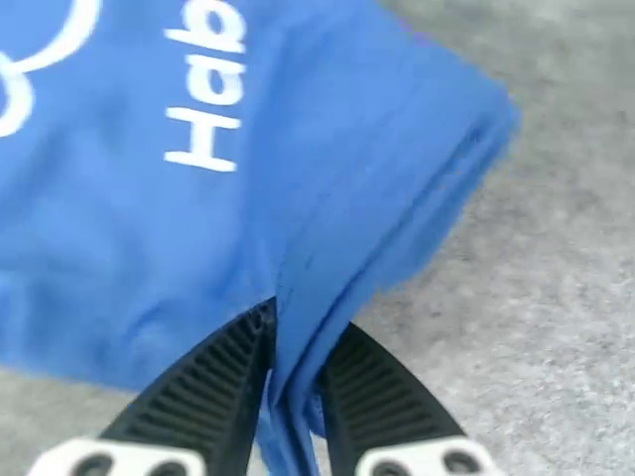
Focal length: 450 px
depth from camera for point 272,344
About 118 mm.
depth from camera for point 534,195
About 162 mm.
depth from camera for point 501,393
About 199 mm.
depth from camera for point 565,394
About 200 mm.
depth from camera for point 210,437
About 81 mm.
depth from camera for point 485,16
About 138 mm.
Work out how far point 153,41 is from the camera's viewpoint.
About 136 mm.
